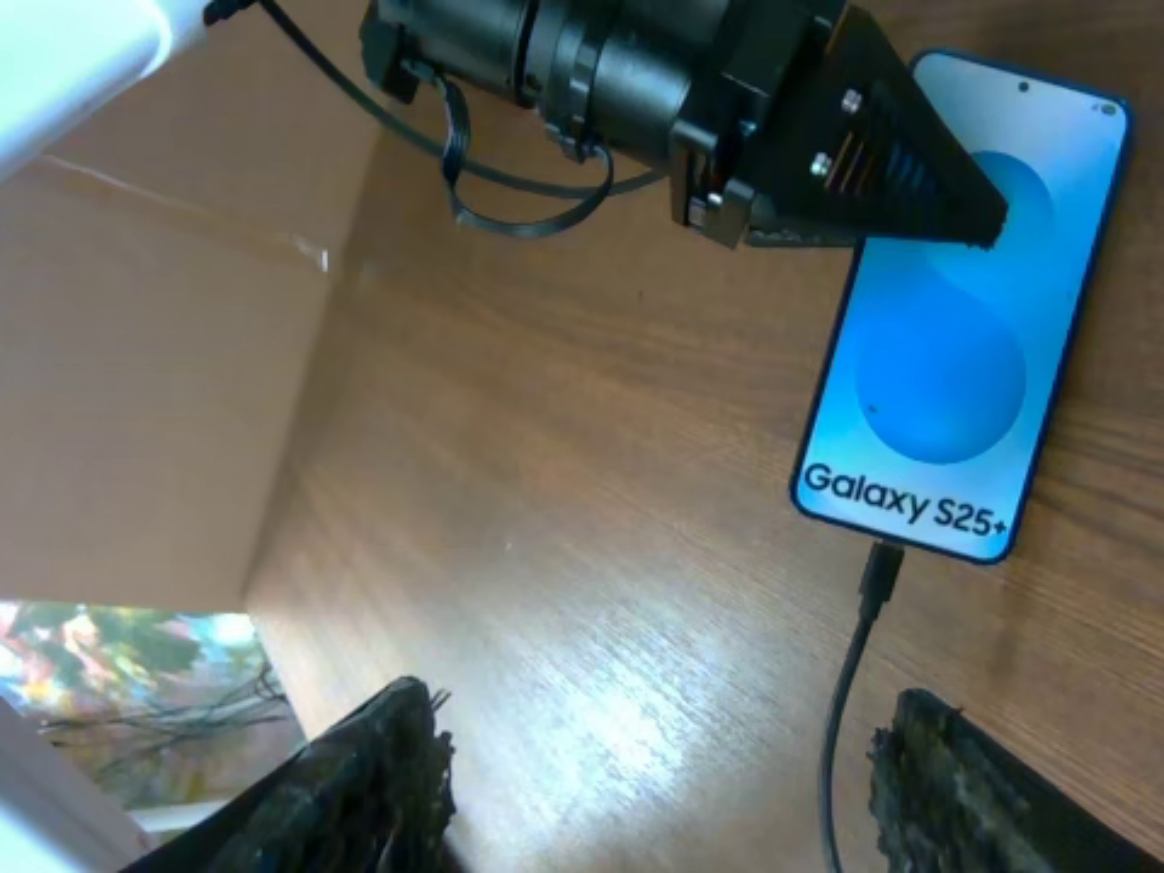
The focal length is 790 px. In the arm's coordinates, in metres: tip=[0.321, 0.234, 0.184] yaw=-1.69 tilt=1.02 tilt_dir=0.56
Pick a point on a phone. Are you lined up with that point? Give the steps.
Phone: pixel (920, 452)
Spot straight below the gripper: (1154, 698)
Offset right in the image ≈ -0.047 m
Offset up in the image ≈ 0.075 m
Image right, in the arm's axes = (cos(yaw), sin(yaw)) = (cos(-1.69), sin(-1.69)) = (-0.119, -0.993)
Image up, in the arm's axes = (-sin(yaw), cos(yaw)) = (0.993, -0.119)
Move = offset right × image right + offset up × image up = -0.047 × (-0.119, -0.993) + 0.075 × (0.993, -0.119) = (0.080, 0.038) m
New position = tip + move = (0.321, 0.234) + (0.080, 0.038) = (0.401, 0.272) m
Distance to move = √(0.080² + 0.038²) = 0.089 m
Lined up (within 0.02 m)? 0.089 ≥ 0.02, so no
